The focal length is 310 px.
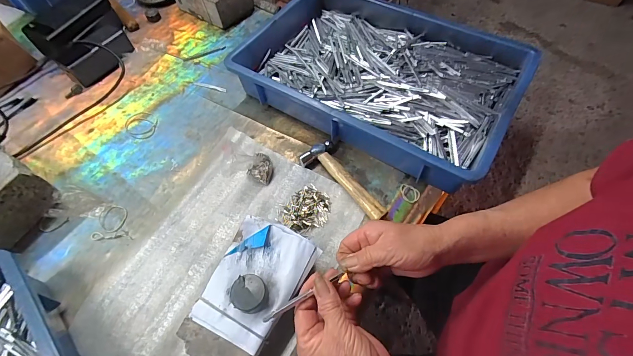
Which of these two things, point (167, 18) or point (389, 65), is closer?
point (389, 65)

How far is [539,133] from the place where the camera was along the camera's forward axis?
42.65 inches

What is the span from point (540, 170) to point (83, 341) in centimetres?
121.5

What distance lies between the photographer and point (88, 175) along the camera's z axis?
49.6 cm

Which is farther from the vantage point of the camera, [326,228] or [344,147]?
[344,147]

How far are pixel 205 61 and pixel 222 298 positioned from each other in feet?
1.549

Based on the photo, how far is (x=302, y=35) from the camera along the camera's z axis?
0.614 m

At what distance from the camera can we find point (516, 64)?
19.92 inches

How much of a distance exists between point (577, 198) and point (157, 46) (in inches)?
28.77

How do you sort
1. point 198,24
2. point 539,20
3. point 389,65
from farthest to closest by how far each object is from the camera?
point 539,20 > point 198,24 > point 389,65

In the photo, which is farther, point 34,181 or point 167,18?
point 167,18

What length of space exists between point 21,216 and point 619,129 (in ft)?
5.137

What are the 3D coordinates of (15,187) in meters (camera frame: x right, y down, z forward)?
(-0.396, 0.013, 0.413)

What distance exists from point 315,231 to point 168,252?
0.651ft

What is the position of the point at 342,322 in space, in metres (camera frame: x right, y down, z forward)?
(0.024, 0.131, 0.286)

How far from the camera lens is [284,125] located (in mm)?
541

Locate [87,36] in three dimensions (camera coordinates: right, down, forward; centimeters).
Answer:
(-43.2, -26.5, 59.1)

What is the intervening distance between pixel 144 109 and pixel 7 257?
303 mm

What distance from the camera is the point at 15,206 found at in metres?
0.423

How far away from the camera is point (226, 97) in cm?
57.7

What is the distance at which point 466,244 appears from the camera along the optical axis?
0.308 m

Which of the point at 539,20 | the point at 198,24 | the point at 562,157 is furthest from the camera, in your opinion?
the point at 539,20

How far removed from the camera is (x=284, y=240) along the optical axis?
38.6cm
